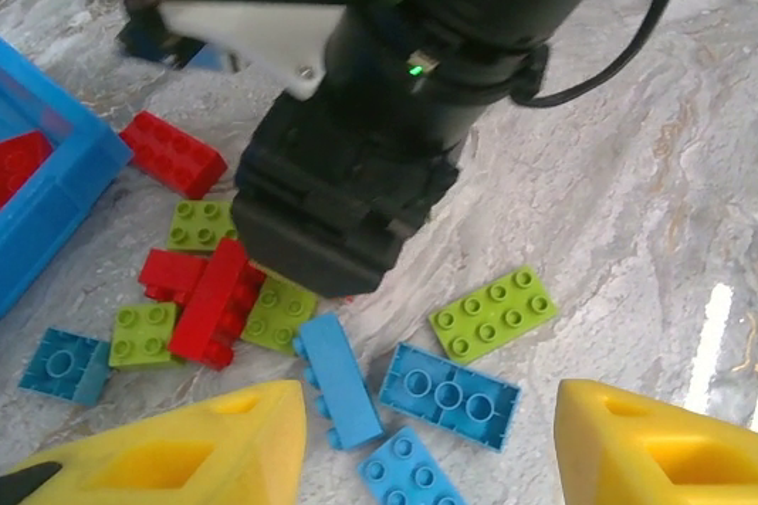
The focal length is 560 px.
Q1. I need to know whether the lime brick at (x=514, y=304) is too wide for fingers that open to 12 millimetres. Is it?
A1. yes

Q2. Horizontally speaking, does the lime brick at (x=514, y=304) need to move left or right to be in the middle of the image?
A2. left

